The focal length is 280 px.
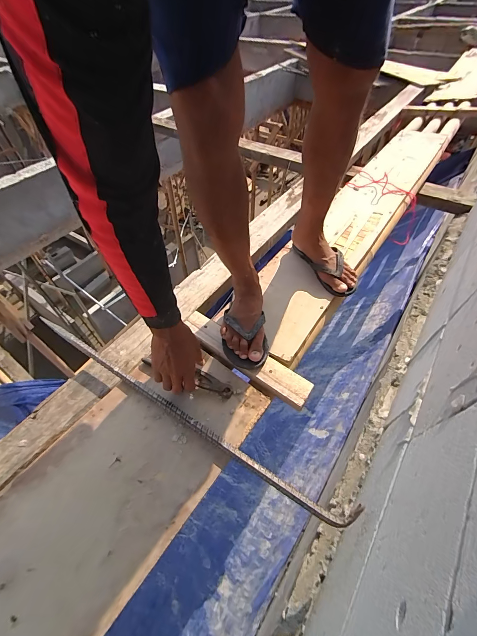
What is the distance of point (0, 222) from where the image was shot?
1478mm

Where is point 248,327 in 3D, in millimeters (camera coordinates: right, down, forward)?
(23, 22, 627)

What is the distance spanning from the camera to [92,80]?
0.635ft

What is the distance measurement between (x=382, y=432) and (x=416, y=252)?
4.347 ft

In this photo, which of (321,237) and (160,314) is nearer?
(160,314)

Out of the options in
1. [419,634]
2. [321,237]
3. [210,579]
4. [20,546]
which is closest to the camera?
[419,634]

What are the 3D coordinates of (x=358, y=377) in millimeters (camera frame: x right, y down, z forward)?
(498, 247, 1161)

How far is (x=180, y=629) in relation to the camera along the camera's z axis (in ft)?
2.767

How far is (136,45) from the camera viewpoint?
0.189 m

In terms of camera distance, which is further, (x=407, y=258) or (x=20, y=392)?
(x=20, y=392)

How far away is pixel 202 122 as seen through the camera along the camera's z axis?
37.1cm

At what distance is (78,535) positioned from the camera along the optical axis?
1.513 ft

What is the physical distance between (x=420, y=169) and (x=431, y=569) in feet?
4.465

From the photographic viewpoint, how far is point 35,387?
2.284 meters

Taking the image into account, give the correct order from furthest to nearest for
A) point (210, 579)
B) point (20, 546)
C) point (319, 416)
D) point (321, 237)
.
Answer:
1. point (319, 416)
2. point (210, 579)
3. point (321, 237)
4. point (20, 546)

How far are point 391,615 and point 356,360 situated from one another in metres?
1.063

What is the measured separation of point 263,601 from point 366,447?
542 mm

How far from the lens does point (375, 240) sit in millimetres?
909

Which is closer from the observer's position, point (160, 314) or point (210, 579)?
point (160, 314)

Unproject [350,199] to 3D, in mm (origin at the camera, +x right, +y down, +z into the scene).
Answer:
(428, -451, 1074)

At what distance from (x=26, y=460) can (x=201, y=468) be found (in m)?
0.351

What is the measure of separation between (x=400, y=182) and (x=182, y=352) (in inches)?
43.19

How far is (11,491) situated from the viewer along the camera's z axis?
49.2 cm
